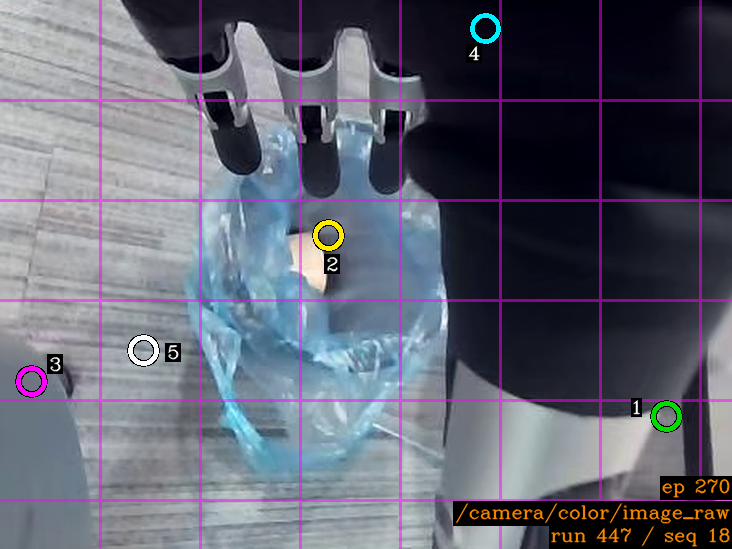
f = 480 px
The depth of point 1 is 86.7cm.
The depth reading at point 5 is 54.8cm.
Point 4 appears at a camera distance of 5.1cm.
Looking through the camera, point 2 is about 55.7cm away.
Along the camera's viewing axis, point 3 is 16.0cm out.
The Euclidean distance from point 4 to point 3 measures 16.8cm.
